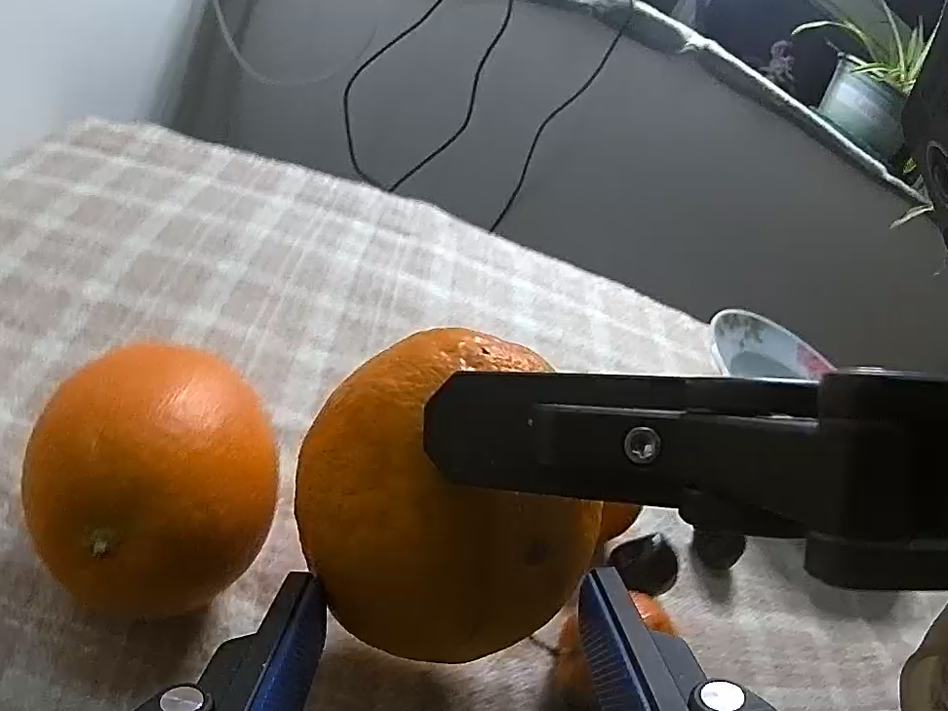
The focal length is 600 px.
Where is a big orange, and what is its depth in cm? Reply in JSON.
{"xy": [426, 565], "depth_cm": 10.8}
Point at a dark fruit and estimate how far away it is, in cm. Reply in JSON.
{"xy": [649, 561], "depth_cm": 19.7}
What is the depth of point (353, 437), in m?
0.111
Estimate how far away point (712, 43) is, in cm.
50.7
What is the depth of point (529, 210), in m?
0.645
